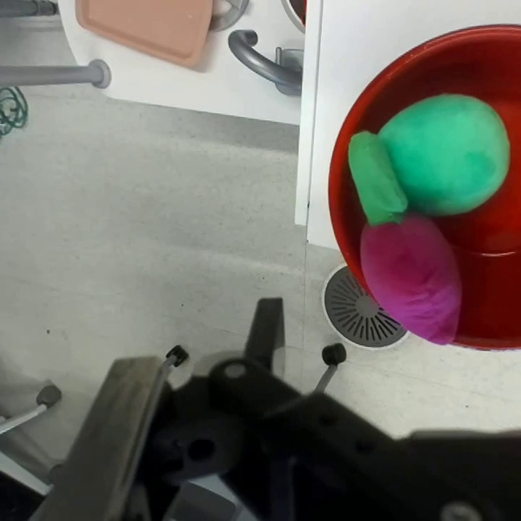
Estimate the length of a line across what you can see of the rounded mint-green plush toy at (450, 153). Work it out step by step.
Real size ≈ 5.8 cm
Endpoints: (427, 98), (474, 208)
Size in pixels = √((474 − 427)² + (208 − 98)²) = 120 px
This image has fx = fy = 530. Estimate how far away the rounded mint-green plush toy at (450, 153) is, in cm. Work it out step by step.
Depth = focal length × real size ÷ size in pixels = 530 × 5.8 ÷ 120 = 25.6 cm
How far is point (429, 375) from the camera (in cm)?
137.7
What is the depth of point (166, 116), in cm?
136.2
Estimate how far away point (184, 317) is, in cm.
157.1
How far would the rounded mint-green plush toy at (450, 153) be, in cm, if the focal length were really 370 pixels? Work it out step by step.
Depth = focal length × real size ÷ size in pixels = 370 × 5.8 ÷ 120 = 17.9 cm
